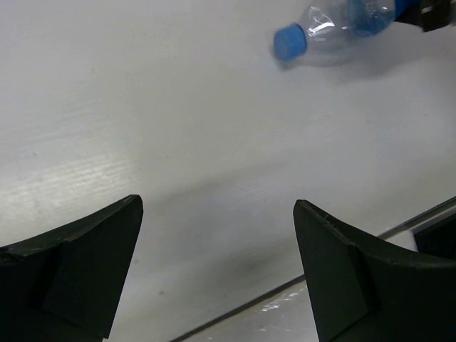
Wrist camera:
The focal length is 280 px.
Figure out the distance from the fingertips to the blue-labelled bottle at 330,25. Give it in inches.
11.8
